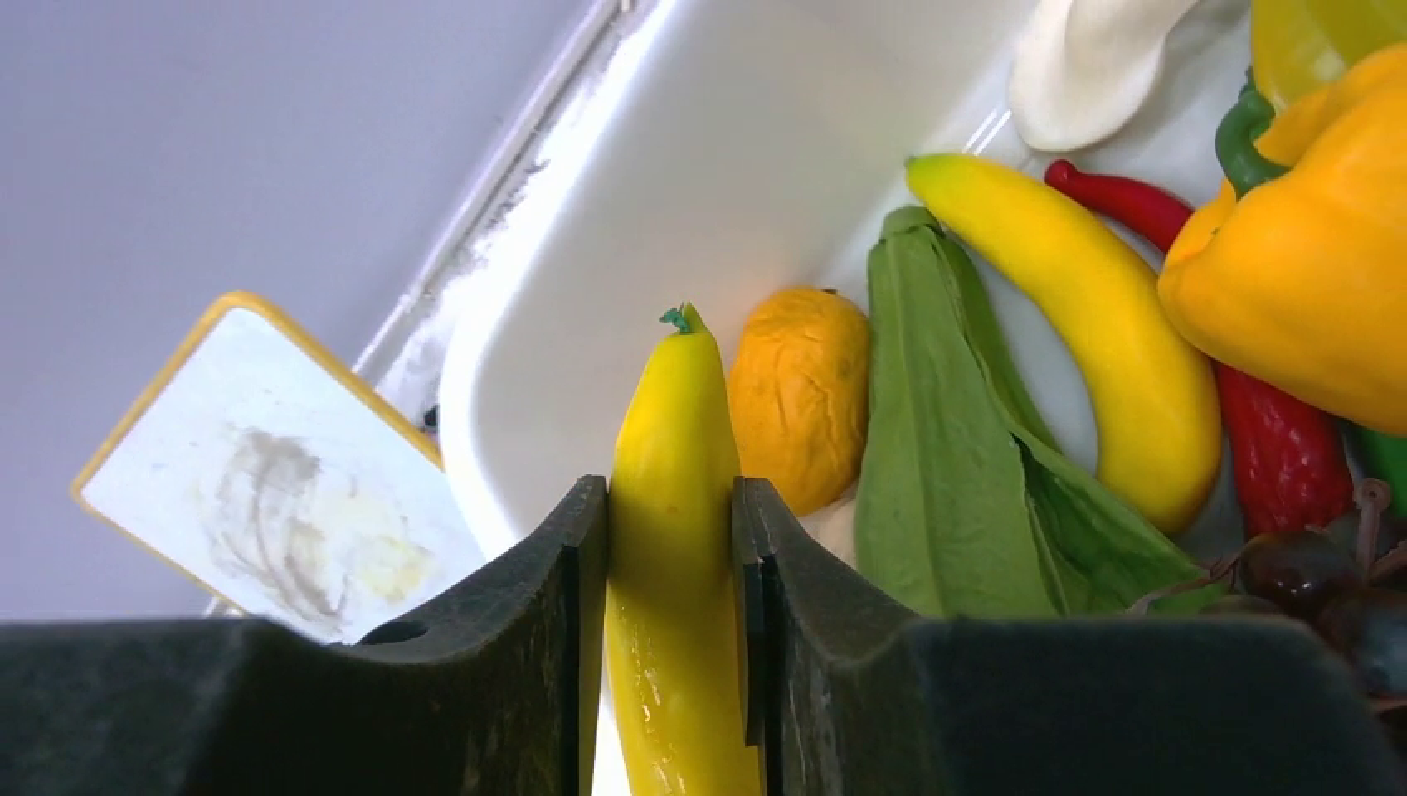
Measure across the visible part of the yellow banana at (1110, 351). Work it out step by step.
Actual span ≈ 12.9 cm
Endpoints: (985, 159), (1206, 498)
Apparent span = √((1206 - 985)² + (498 - 159)²) = 405 px
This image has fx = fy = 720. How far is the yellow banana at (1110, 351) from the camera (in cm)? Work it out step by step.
Depth = focal length × actual span / apparent span = 720 × 12.9 / 405 = 22.9 cm
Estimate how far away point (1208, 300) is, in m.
0.159
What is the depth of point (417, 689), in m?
0.046
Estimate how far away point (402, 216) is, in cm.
49.1
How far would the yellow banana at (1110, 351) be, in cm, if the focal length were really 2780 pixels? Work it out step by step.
Depth = focal length × actual span / apparent span = 2780 × 12.9 / 405 = 88.5 cm
